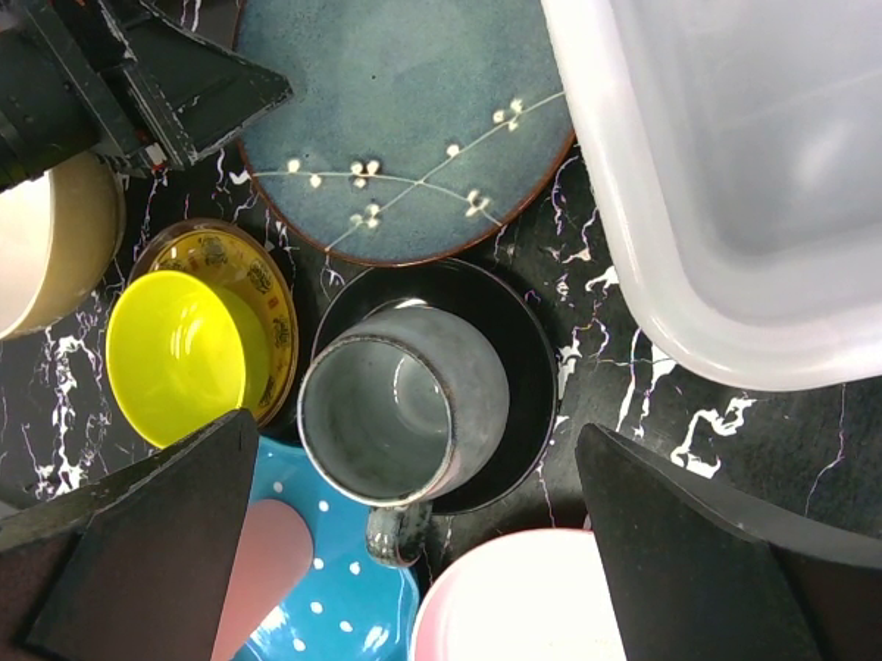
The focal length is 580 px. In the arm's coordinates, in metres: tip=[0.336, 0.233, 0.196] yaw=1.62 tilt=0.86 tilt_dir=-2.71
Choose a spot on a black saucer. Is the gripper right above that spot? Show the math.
Black saucer: pixel (515, 369)
Spot straight below the gripper: (543, 369)
Gap right in the picture ~ -0.015 m
Gap up in the picture ~ -0.001 m
Picture right, in the arm's axes = (cos(yaw), sin(yaw)) = (cos(1.62), sin(1.62)) = (-0.049, 0.999)
Picture up, in the arm's axes = (-sin(yaw), cos(yaw)) = (-0.999, -0.049)
Move = gap right * picture right + gap up * picture up = -0.015 * (-0.049, 0.999) + (-0.001) * (-0.999, -0.049) = (0.002, -0.015) m
Goal = tip + move = (0.336, 0.233) + (0.002, -0.015) = (0.338, 0.218) m
Length of the move = sqrt(0.002**2 + (-0.015)**2) = 0.015 m
Lined up (within 0.02 m)? 0.015 < 0.02, so yes
